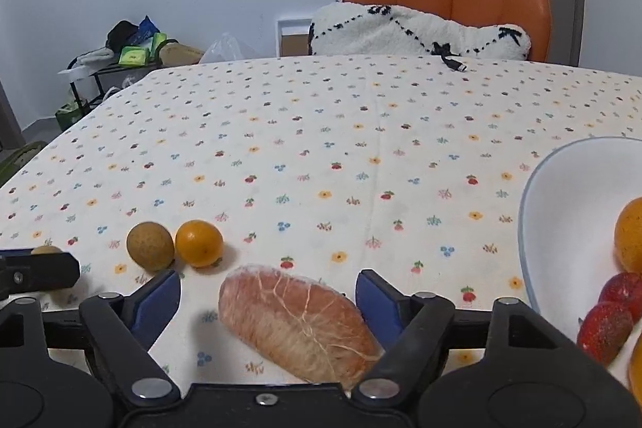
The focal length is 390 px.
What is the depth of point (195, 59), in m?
1.671
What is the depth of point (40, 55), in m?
2.081
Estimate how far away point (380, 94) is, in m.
0.336
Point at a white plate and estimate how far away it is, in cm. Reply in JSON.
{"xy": [577, 193], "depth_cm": 15.3}
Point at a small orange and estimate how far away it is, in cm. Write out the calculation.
Position in the image: (199, 242)
Opposite edges: (181, 225), (216, 260)
Size in the image = sqrt((216 - 181)^2 + (260 - 225)^2) = 49 px
Real size: about 2.5 cm
Depth = focal length * real size / size in the image = 390 * 2.5 / 49 = 19.9 cm
